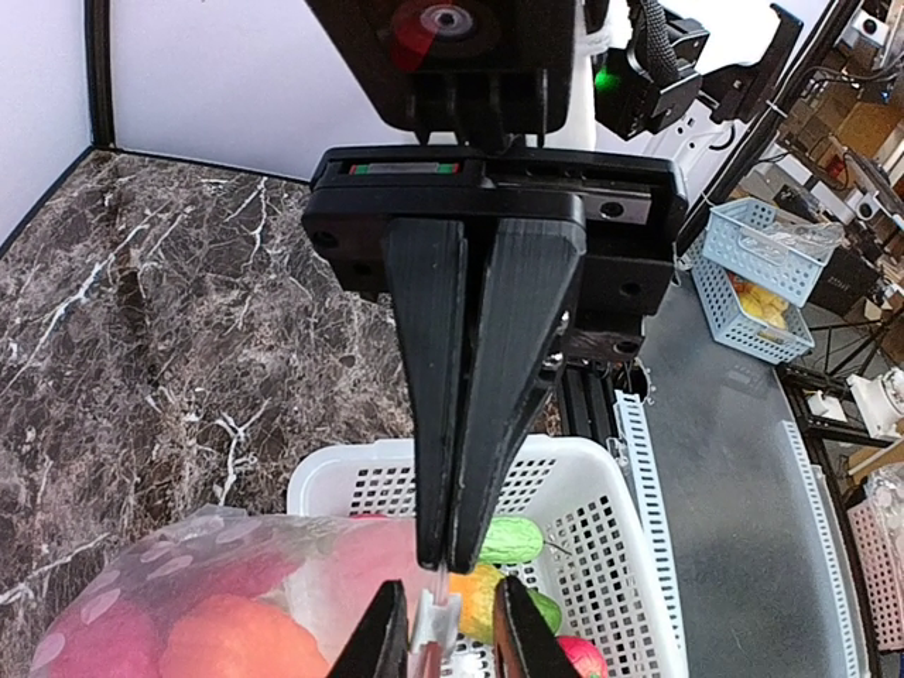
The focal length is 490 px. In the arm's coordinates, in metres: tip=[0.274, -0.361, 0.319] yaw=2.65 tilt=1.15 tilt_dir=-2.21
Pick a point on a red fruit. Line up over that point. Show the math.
Red fruit: at (585, 657)
Where the gripper would land: (330, 657)
Offset right in the picture ≈ 0.181 m
Offset up in the picture ≈ -0.005 m
Picture right, in the arm's axes = (cos(yaw), sin(yaw)) = (cos(2.65), sin(2.65)) = (-0.882, 0.472)
Picture up, in the arm's axes = (-sin(yaw), cos(yaw)) = (-0.472, -0.882)
Move = offset right × picture right + offset up × picture up = 0.181 × (-0.882, 0.472) + (-0.005) × (-0.472, -0.882) = (-0.157, 0.090) m
Target = tip + move = (0.274, -0.361) + (-0.157, 0.090) = (0.117, -0.271) m
Distance to move = √((-0.157)² + 0.090²) = 0.181 m
Already lined up (within 0.02 m)? 0.181 ≥ 0.02, so no
